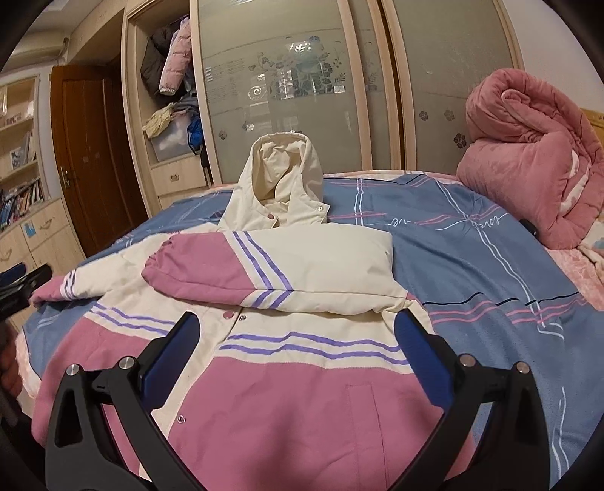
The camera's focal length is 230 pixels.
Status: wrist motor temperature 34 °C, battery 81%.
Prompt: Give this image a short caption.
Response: Folding a hooded jacket on a bed

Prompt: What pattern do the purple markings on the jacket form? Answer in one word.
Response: Stripes

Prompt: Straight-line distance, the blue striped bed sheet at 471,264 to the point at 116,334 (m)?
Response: about 0.566 meters

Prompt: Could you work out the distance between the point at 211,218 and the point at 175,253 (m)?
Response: about 0.252 meters

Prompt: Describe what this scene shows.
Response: A pink and cream hooded jacket is laid out on a bed, with one sleeve folded across its front and the other stretched out to the side. Behind the bed is a tall wardrobe with sliding doors, one section of it open, and a rolled-up quilt sits at the right. Dark gripper jaws with blue pads reach in from the bottom of the view.

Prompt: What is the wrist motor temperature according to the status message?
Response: The wrist motor temperature is 34 °C.

